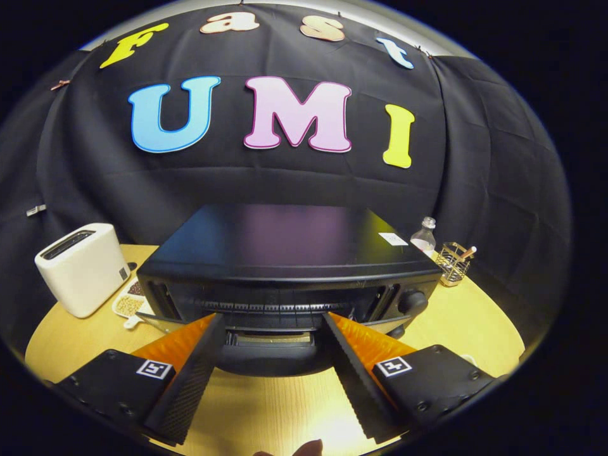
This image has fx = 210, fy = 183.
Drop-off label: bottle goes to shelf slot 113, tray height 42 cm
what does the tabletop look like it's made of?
Light-coloured wood or wood laminate
How far off is the black toaster oven at (291, 266) from whoever took this picture?
around 7.8 inches
depth from camera for the round black knob at (413, 301)
around 8.3 inches
Estimate depth: the surface at (371, 186).
around 29.6 inches
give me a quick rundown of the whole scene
A black oven-like appliance sits in the middle of a round-edged table, with a white toaster-like appliance to the left and a clear bottle and a patterned holder to the right. Behind it is a black curtain with colourful letters reading "Fast UMI". Two gripper fingers with orange parts and square markers reach in from the bottom.
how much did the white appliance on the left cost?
Can't tell from the photo
Range to the surface at (193, 356)?
around 2.9 inches
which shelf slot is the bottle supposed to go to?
Slot 113
